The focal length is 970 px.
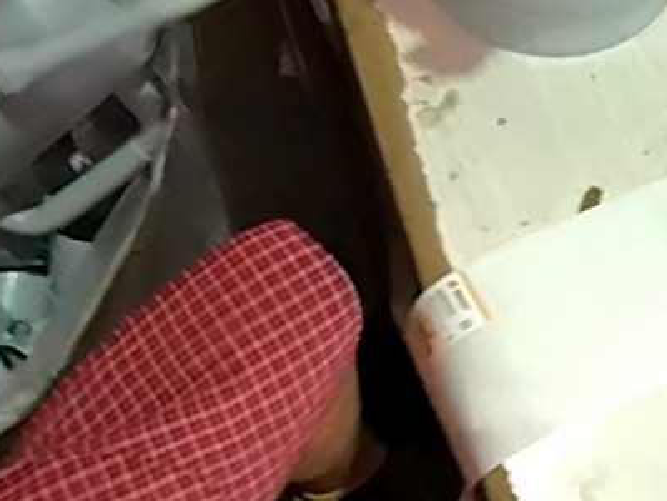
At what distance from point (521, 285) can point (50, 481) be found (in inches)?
10.88

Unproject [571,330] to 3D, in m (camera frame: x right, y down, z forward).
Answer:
(0.131, 0.043, 0.551)

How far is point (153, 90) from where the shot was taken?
29.07 inches

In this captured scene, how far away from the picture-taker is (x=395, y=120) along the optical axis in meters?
0.60

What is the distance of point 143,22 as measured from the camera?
0.59 meters

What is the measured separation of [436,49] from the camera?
0.62 meters

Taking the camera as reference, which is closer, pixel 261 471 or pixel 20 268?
pixel 261 471

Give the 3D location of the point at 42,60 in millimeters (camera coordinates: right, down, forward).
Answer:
(-185, -120, 601)

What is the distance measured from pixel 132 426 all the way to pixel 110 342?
0.05m

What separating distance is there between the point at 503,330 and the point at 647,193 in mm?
124

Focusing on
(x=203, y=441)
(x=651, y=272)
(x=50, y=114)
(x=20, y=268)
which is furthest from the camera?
(x=20, y=268)

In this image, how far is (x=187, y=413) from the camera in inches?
19.71

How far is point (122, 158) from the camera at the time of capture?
0.77 m

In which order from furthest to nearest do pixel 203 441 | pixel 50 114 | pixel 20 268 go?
pixel 20 268 → pixel 50 114 → pixel 203 441

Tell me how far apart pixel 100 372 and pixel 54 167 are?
36.1 centimetres

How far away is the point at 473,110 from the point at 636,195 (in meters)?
0.11

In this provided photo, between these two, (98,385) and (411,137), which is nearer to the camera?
(98,385)

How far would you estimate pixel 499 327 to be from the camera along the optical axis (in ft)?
1.81

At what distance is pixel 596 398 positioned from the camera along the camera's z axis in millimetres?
540

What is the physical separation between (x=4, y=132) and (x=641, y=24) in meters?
0.43

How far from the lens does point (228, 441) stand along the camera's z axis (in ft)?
1.67

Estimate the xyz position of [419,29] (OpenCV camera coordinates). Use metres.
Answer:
(0.056, -0.143, 0.623)
